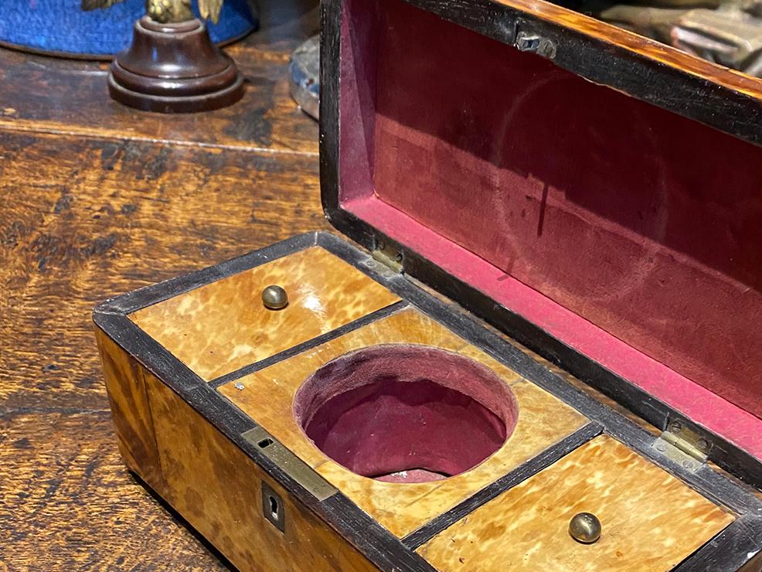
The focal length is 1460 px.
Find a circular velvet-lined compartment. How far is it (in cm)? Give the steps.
Pixel: (405, 413)
Edge pixels: (294, 408), (516, 416)
Span in the image = √((516 - 294)² + (416 - 408)²) = 222 px
Real span ≈ 9.9 cm
Distance from the camera = focal length × real span / span in the image = 1460 × 9.9 / 222 = 65.1 cm
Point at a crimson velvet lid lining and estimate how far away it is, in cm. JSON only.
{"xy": [599, 215], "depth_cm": 63.0}
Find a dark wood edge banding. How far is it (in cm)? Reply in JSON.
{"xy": [406, 559], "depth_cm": 53.3}
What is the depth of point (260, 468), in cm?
56.3
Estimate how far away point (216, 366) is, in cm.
60.7
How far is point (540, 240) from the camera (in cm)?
65.6
